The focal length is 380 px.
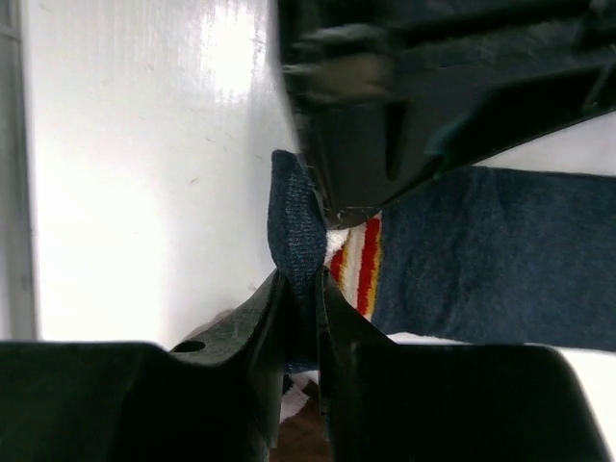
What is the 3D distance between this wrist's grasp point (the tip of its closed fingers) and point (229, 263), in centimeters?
4.9

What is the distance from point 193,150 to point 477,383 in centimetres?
16.2

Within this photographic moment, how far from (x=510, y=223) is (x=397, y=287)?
5.7cm

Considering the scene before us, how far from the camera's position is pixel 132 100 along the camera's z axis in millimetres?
167

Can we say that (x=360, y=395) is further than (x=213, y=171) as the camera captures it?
No

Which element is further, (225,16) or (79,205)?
(79,205)

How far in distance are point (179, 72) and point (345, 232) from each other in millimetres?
100

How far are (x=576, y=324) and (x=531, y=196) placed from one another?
64 millimetres

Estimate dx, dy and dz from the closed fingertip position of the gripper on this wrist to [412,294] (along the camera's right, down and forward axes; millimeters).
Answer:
(48, 10, 19)

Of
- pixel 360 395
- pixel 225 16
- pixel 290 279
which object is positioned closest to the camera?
pixel 360 395

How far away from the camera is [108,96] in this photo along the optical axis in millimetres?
167

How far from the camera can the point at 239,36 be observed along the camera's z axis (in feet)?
0.518

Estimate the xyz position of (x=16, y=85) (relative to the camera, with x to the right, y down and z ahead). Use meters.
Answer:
(-0.133, -0.064, 0.167)

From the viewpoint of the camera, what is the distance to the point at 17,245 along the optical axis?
18.5 cm

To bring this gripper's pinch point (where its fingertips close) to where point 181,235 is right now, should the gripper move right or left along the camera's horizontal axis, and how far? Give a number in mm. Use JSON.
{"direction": "left", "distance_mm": 59}

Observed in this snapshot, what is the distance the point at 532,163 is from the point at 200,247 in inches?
6.12

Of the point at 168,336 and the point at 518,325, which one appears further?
the point at 168,336

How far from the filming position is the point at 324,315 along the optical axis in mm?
96

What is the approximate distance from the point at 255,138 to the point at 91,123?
7.5 cm

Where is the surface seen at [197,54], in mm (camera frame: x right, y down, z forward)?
(-50, -75, 160)

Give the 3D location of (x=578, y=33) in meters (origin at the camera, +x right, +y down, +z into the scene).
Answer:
(0.043, -0.032, 0.061)

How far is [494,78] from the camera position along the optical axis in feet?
0.210

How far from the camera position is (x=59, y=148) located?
6.83 inches

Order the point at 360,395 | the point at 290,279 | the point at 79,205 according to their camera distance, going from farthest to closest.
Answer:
the point at 79,205, the point at 290,279, the point at 360,395

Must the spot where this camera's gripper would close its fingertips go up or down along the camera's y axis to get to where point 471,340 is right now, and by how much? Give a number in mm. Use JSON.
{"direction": "down", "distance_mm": 32}

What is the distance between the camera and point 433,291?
0.168m

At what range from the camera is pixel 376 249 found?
0.527ft
